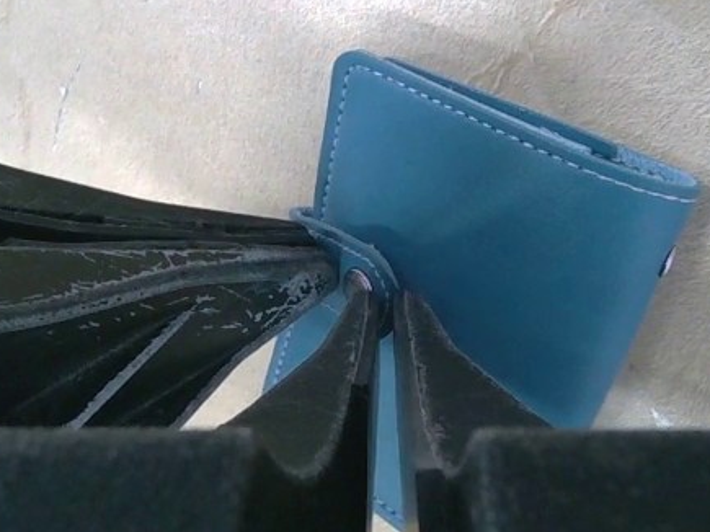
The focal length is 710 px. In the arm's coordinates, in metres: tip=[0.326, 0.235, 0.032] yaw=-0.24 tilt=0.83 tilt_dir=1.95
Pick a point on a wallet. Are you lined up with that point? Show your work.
Wallet: at (488, 209)
Spot straight below the gripper: (440, 273)
Offset right in the picture ≈ 0.019 m
Offset up in the picture ≈ 0.021 m
Picture right, in the arm's axes = (cos(yaw), sin(yaw)) = (cos(-0.24), sin(-0.24)) = (0.971, -0.238)
Picture up, in the arm's axes = (-sin(yaw), cos(yaw)) = (0.238, 0.971)
Move = offset right * picture right + offset up * picture up = 0.019 * (0.971, -0.238) + 0.021 * (0.238, 0.971) = (0.023, 0.016) m
Target = tip + move = (0.326, 0.235) + (0.023, 0.016) = (0.349, 0.251) m
Length of the move = sqrt(0.023^2 + 0.016^2) = 0.028 m
Lined up (within 0.02 m)? 0.028 >= 0.02, so no
